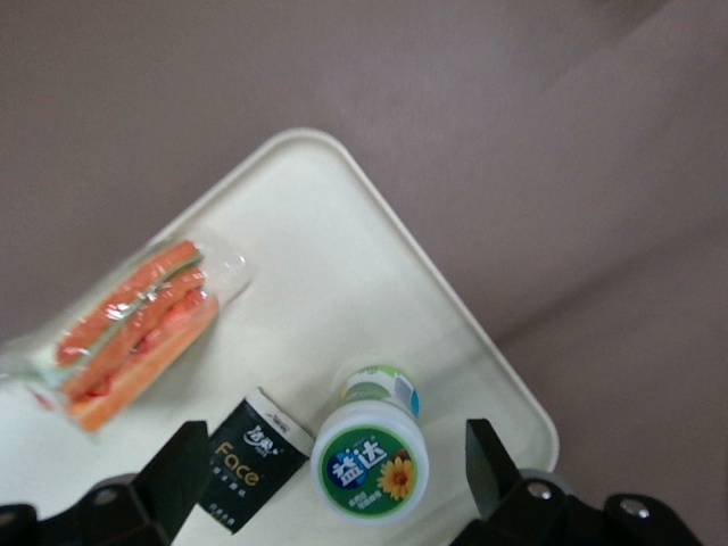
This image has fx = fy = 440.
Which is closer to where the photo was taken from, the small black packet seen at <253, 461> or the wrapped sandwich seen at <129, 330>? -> The wrapped sandwich is closer to the camera.
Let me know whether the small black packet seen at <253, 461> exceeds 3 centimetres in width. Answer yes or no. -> Yes.
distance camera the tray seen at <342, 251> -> Somewhere near 27.3 centimetres.
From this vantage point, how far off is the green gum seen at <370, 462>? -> It's 18.9 centimetres away.
